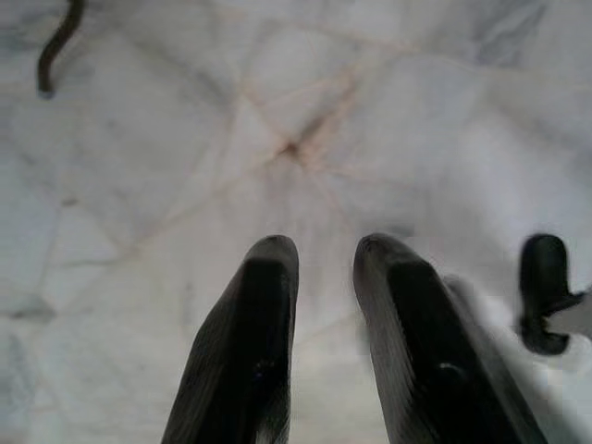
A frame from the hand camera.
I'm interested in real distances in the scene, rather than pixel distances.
<question>Distance from the point at <352, 155> to the point at <31, 378>?</question>
<answer>80.7 cm</answer>
<question>The point at <10, 318> vs the point at <352, 155>, which is nearer the lens?</question>
<answer>the point at <352, 155></answer>
<question>What's the camera depth reading for the point at <504, 71>?</question>
<answer>62.5 cm</answer>
<question>What distance separates the point at <31, 378> from the camera?</question>
<answer>78.9 cm</answer>
<question>Okay, the point at <264, 115> versus the point at <30, 307>: which one's closer to the camera?</question>
<answer>the point at <264, 115></answer>
<question>The point at <496, 318> — depth?</question>
<answer>62.1 cm</answer>
<question>Distance, the point at <30, 307> to the point at <264, 115>?</question>
<answer>64.1 cm</answer>
